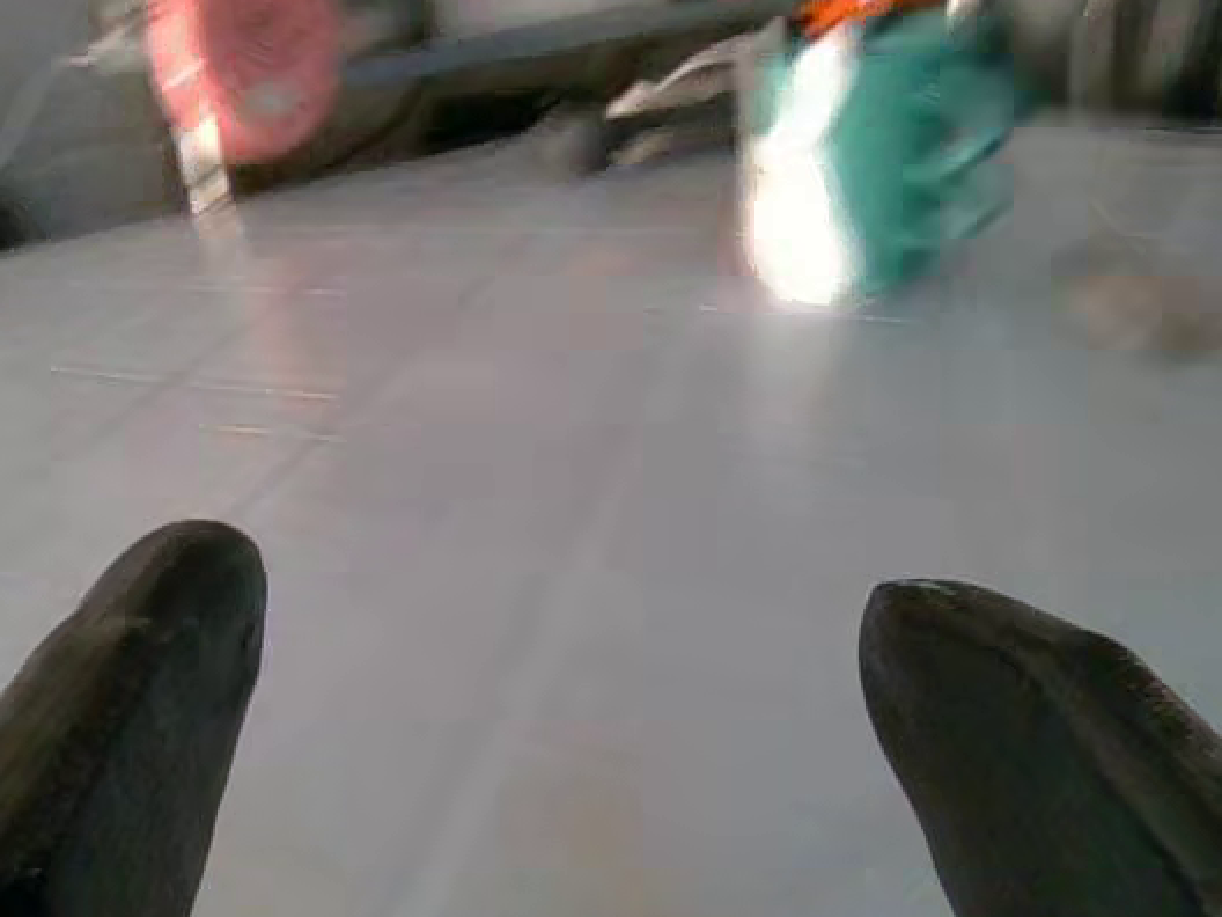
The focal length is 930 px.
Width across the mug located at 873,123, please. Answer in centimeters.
10.2 cm
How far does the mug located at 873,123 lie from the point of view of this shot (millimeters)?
329 mm
